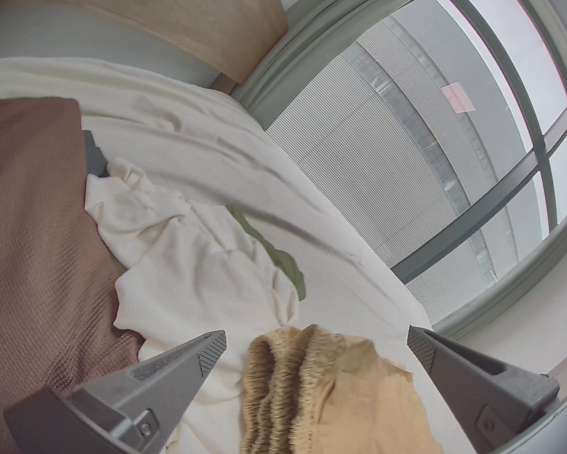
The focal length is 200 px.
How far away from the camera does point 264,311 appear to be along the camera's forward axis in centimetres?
16.8

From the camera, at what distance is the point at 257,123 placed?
35.87 inches

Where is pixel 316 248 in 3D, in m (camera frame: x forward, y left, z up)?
(0.460, -0.079, -0.052)

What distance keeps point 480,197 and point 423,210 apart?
513mm

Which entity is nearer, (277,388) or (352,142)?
(277,388)

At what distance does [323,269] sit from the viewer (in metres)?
0.42

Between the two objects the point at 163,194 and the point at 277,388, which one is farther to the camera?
the point at 163,194

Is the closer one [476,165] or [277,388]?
[277,388]

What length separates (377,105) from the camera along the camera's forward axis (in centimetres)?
92.0

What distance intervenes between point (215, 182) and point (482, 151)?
1584 millimetres

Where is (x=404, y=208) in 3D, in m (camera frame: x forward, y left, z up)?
(1.123, -0.782, 0.126)

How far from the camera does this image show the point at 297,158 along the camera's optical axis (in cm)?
111.4

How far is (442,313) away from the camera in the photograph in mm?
1252

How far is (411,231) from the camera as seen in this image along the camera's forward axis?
1.17m

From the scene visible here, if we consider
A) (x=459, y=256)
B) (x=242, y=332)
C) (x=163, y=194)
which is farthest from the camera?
(x=459, y=256)

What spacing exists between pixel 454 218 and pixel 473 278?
1.992 feet

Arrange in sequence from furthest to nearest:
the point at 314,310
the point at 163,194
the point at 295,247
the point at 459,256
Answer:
the point at 459,256 → the point at 295,247 → the point at 314,310 → the point at 163,194

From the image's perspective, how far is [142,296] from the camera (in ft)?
0.36

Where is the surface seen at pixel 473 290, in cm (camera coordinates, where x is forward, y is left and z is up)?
(112.7, -159.6, -53.9)

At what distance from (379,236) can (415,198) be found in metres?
0.36

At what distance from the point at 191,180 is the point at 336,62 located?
1085 millimetres

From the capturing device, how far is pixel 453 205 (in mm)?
1051

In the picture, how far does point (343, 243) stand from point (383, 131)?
76.8cm
